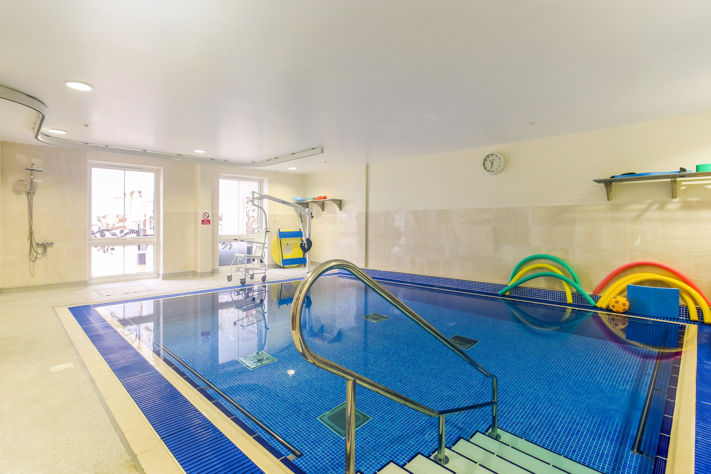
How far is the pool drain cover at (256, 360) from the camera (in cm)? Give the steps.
Endpoints: (237, 359), (275, 360)
True size ≈ 34.2 cm
Size in the image = √((275 - 237)² + (360 - 359)²) = 38 px
Focal length ≈ 350 px
Distance from the camera = focal length × true size / size in the image = 350 × 34.2 / 38 = 315.0 cm
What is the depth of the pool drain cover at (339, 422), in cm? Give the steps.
Endpoints: (317, 417), (370, 419)
True size ≈ 32.9 cm
Size in the image = √((370 - 317)² + (419 - 417)²) = 53 px
Distance from the camera = focal length × true size / size in the image = 350 × 32.9 / 53 = 217.3 cm
